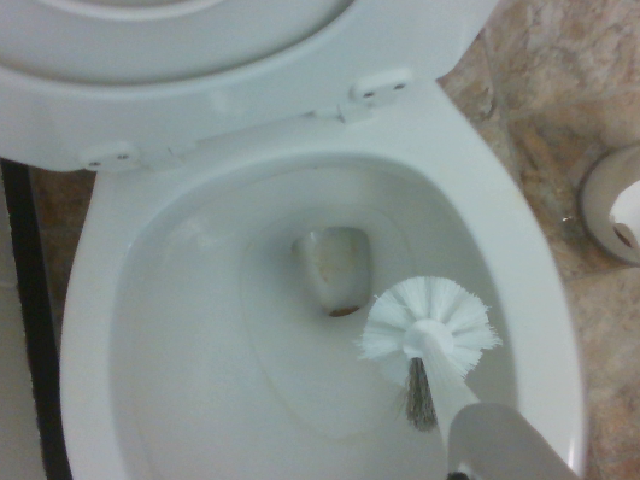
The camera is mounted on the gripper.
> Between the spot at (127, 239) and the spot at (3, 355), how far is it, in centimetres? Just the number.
41.1
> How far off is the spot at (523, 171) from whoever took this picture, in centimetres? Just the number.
86.0
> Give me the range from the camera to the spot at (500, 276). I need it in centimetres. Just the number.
48.4
